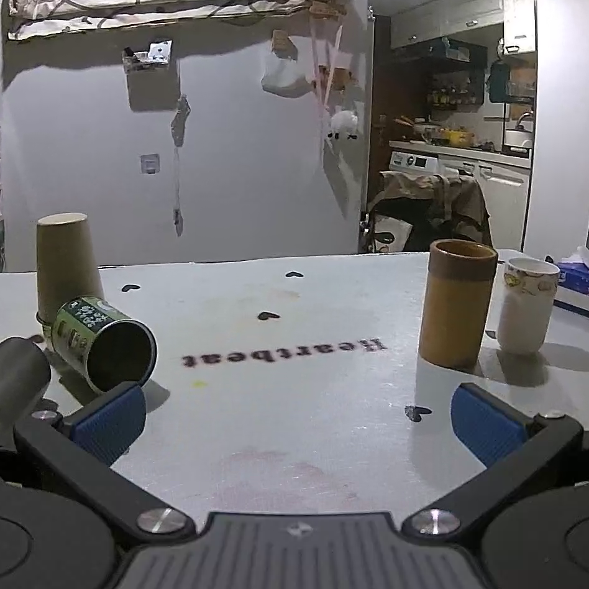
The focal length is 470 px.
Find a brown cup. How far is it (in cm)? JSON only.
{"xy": [460, 266], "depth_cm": 41.8}
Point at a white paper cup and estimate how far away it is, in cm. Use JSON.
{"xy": [532, 280], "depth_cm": 43.4}
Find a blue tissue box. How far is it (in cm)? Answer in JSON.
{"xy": [587, 291], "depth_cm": 56.3}
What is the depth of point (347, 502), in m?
0.274
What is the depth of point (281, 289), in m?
0.654
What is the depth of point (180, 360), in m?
0.449
